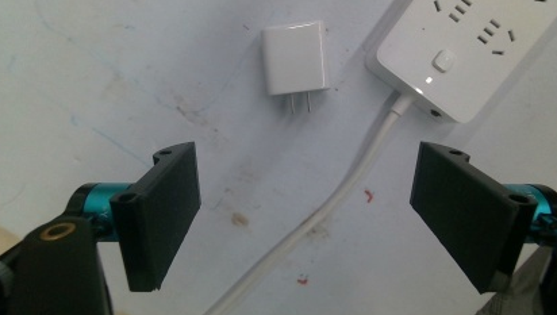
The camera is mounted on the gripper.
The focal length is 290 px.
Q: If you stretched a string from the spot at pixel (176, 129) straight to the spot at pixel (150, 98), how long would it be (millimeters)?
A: 33 millimeters
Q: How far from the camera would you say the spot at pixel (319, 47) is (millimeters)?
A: 206 millimeters
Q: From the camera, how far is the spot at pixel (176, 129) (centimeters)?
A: 24.8 centimeters
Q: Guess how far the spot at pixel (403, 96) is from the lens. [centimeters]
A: 22.2 centimeters
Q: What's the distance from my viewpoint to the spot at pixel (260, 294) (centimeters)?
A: 26.5 centimeters
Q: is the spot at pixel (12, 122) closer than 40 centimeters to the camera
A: Yes
